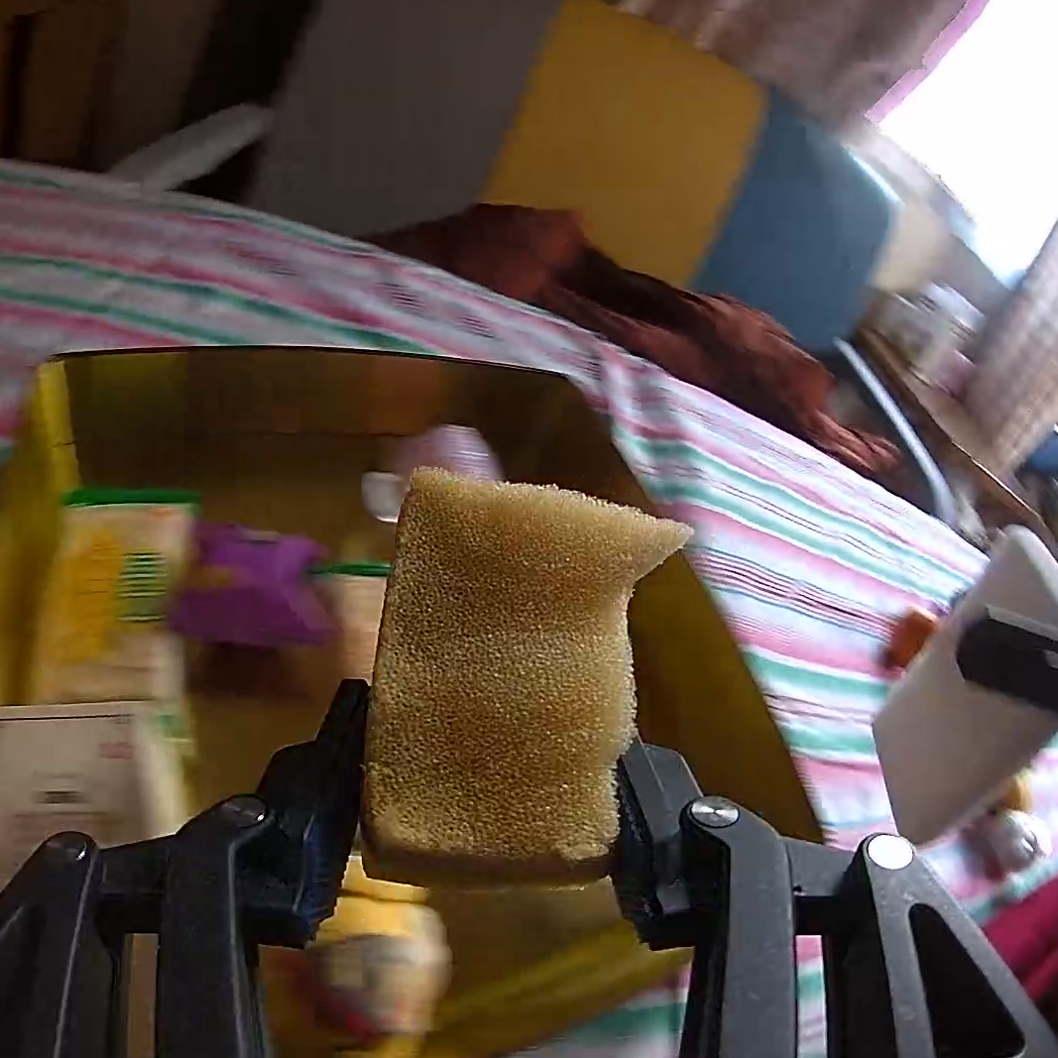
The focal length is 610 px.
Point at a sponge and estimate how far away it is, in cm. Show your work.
Location: (510, 684)
Opposite edges: (375, 661), (636, 718)
Span in the image = sqrt((636 - 375)^2 + (718 - 661)^2) = 267 px
Actual span ≈ 4.6 cm
Depth = focal length * actual span / span in the image = 610 * 4.6 / 267 = 10.5 cm
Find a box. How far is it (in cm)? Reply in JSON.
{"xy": [331, 397], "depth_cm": 29.4}
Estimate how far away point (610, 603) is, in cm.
11.3
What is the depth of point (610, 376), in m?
0.47
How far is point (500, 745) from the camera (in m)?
0.09
